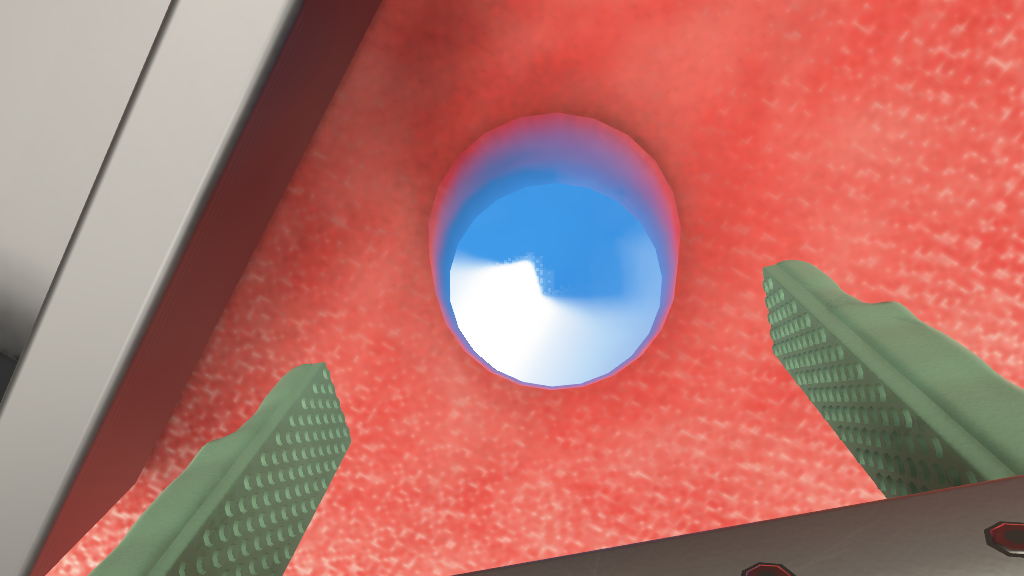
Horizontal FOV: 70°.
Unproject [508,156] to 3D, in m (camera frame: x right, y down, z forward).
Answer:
(-0.001, -0.041, 0.229)

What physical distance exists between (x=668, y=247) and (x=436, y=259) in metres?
0.072

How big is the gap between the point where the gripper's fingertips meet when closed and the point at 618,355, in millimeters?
47

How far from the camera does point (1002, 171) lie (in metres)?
0.271

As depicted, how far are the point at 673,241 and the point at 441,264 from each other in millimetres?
74

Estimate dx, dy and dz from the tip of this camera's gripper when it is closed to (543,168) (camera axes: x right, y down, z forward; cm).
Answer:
(0.1, -5.3, 3.0)

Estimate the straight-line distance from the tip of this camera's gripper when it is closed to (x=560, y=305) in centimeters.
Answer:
3.9

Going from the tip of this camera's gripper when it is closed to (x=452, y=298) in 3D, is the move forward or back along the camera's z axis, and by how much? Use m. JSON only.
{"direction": "forward", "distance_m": 0.037}

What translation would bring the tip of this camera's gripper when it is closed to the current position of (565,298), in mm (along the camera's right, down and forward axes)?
(7, -15, 35)

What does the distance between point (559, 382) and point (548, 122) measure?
0.296 feet

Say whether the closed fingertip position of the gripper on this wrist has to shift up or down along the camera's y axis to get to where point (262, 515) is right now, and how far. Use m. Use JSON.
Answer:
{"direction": "down", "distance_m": 0.026}

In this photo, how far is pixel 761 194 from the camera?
0.277m

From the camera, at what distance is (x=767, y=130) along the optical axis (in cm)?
27.0

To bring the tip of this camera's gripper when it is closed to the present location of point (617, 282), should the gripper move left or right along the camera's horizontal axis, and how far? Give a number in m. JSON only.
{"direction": "right", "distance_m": 0.023}

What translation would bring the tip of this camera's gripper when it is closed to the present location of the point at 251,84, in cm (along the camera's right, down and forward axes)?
(-7.6, -7.1, 0.5)

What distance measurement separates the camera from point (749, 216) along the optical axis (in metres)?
0.280

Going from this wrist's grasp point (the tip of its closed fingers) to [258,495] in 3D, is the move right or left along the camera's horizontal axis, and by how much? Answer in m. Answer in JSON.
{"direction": "left", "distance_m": 0.057}

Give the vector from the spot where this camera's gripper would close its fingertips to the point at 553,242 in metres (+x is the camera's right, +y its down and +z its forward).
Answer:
(0.004, -0.031, 0.030)

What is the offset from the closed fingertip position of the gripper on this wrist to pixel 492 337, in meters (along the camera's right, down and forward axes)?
(-0.015, -0.003, 0.040)

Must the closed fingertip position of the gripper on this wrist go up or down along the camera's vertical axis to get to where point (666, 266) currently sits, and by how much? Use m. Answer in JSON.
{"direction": "up", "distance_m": 0.024}
